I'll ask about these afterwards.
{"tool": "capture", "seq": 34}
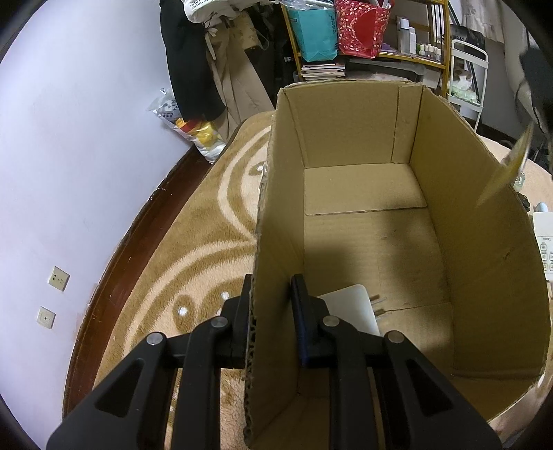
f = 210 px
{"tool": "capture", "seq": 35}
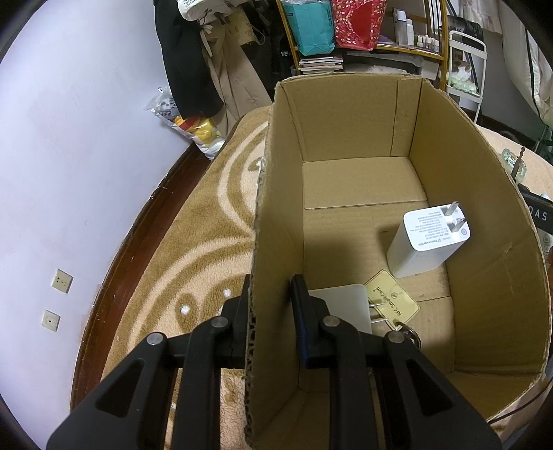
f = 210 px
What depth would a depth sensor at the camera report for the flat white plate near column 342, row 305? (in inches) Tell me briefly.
Close to 5.3 inches.

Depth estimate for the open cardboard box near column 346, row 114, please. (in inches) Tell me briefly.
Close to 7.1 inches.

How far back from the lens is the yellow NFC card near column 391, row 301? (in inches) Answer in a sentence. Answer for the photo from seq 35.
The yellow NFC card near column 391, row 301 sits about 5.6 inches away.

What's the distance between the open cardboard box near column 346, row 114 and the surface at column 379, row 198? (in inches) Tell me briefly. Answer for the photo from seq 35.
Estimated: 3.6 inches.

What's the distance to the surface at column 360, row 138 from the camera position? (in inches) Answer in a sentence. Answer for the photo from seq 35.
It's roughly 8.0 inches from the lens.

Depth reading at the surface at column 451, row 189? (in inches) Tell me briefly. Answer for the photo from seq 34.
Roughly 5.1 inches from the viewpoint.

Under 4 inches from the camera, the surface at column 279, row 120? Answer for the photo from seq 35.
No.

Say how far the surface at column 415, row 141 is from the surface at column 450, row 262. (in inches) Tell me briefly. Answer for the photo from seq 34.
Best guess: 5.2 inches.

